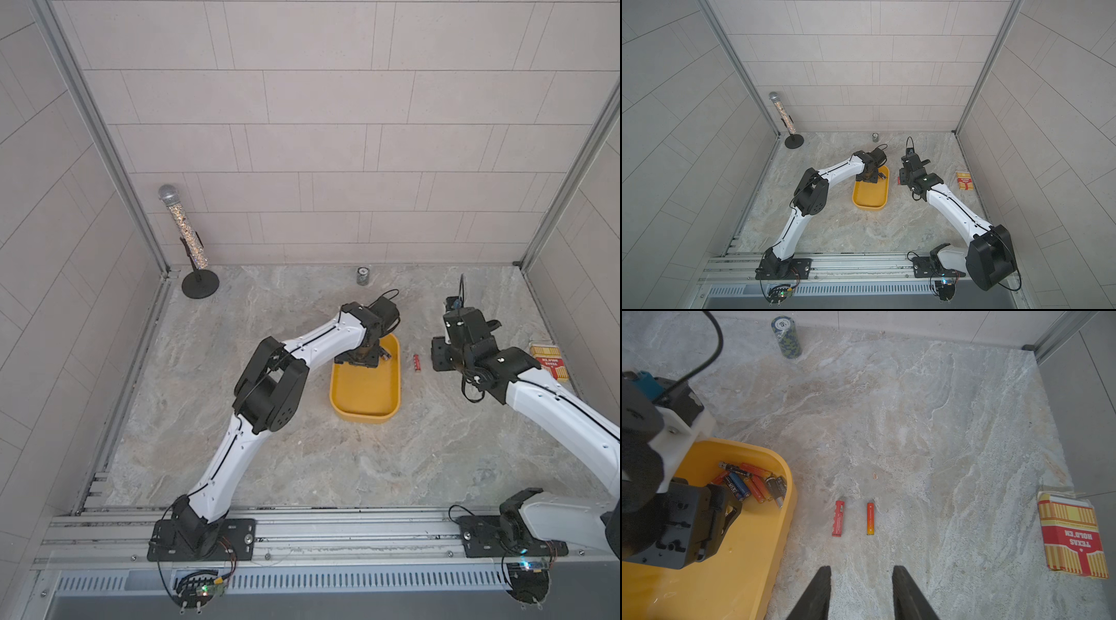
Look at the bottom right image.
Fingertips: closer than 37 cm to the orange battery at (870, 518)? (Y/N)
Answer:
Y
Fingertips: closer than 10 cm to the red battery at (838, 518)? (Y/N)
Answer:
N
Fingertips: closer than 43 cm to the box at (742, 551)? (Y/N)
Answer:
Y
